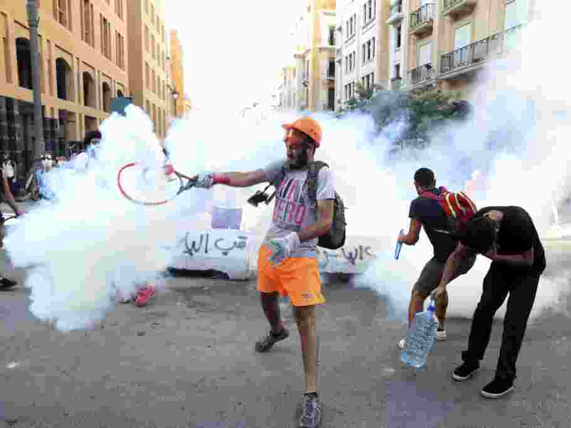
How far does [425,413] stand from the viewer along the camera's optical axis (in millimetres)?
2980

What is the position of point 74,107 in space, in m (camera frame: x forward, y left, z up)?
(20.43, 8.99, 4.53)

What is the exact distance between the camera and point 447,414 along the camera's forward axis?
117 inches

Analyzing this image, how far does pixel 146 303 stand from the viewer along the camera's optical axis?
5087mm

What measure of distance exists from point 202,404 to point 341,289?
307 cm

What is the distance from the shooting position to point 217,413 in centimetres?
292

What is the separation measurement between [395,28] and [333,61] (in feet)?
80.5

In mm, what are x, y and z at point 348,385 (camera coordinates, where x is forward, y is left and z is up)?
(3339, -440, -1191)

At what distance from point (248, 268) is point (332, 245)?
10.4ft

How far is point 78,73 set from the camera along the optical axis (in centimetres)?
2108

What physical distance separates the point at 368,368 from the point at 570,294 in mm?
3363

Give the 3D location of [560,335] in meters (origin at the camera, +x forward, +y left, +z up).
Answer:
(4.31, -2.46, -1.09)

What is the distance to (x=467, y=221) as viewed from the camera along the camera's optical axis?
312 cm

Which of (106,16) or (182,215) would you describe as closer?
(182,215)

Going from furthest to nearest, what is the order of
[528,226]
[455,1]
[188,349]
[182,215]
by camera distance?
[455,1]
[182,215]
[188,349]
[528,226]

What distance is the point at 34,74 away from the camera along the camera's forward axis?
39.5 feet

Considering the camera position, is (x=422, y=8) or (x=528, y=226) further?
(x=422, y=8)

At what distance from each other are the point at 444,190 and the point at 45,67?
17306 millimetres

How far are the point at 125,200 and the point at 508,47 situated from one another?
1227 centimetres

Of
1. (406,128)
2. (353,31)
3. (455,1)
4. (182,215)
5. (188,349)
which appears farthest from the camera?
(353,31)

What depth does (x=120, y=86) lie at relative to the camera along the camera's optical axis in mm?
28694

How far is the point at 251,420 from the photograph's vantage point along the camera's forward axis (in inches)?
112

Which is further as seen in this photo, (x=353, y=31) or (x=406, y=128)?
(x=353, y=31)
